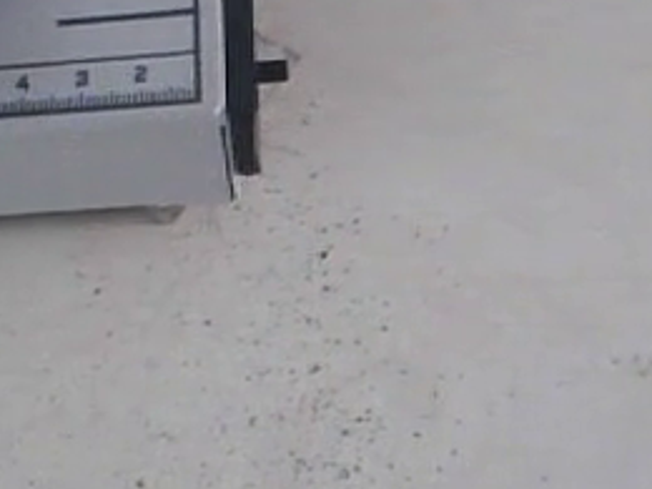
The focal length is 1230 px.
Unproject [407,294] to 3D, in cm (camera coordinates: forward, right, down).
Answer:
(22.9, 1.5, 0.9)

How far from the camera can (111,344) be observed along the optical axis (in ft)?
0.740

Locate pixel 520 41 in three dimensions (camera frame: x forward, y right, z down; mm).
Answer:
(251, 37, -39)

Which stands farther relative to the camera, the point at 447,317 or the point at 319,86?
the point at 319,86

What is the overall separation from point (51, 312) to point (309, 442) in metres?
0.055

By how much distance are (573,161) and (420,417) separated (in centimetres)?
5.8

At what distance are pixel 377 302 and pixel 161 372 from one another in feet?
0.136

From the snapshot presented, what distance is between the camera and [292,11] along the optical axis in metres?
0.256

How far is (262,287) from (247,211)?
0.016 meters

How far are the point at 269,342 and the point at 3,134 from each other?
6.1cm

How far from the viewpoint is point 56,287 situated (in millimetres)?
231

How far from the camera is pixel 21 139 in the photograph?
205 millimetres

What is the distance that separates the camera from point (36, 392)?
0.222 metres

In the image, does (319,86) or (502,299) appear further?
(319,86)

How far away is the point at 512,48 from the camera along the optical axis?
0.251 m

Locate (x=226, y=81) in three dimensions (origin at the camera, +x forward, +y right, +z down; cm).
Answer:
(20.7, -1.7, -2.7)

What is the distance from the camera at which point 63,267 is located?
233 mm

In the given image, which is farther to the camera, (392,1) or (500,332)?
(392,1)

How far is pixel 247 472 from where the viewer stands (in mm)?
215

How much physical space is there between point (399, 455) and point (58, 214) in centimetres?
8.1

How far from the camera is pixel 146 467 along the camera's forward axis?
21.5 cm
